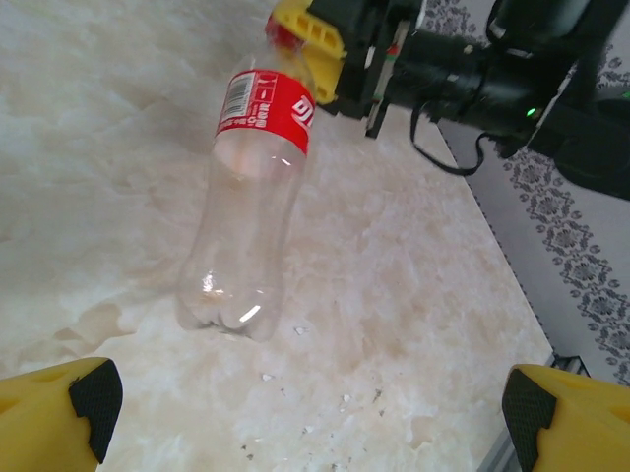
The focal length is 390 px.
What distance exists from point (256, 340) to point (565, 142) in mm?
256

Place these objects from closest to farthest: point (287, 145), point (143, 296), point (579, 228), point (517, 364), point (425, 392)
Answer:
point (287, 145) < point (143, 296) < point (425, 392) < point (517, 364) < point (579, 228)

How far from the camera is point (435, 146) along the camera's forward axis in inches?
24.66

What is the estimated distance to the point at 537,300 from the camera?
676 millimetres

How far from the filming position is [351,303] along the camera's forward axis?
386 mm

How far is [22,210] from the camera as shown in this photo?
24.4 cm

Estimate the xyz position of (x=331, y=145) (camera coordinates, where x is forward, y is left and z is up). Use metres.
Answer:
(0.462, -0.027, 0.112)

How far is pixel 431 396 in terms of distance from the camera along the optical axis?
40.3cm

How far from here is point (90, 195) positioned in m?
0.273

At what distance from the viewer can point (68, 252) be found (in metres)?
0.251

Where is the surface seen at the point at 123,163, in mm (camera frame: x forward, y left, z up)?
(297, 142, 58)

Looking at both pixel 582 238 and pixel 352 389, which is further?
pixel 582 238

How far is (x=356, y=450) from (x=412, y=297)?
7.21 inches

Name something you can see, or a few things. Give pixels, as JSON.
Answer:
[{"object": "clear bottle", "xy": [246, 226]}]

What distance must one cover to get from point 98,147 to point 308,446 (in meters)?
0.281

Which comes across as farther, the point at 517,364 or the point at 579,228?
the point at 579,228

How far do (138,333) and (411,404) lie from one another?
27.0cm

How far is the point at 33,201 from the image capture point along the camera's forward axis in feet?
0.821
